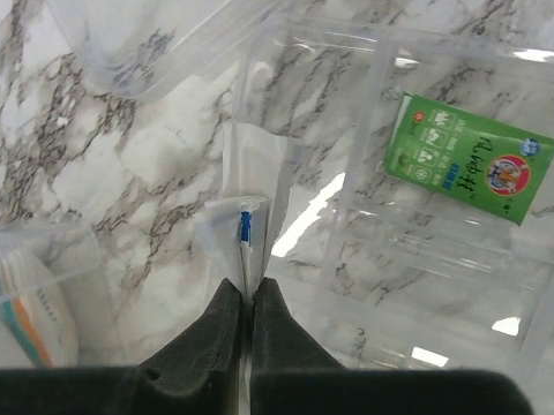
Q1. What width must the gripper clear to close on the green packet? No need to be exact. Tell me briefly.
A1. 3 centimetres, roughly.

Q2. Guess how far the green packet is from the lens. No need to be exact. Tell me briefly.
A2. The depth is 17 centimetres.

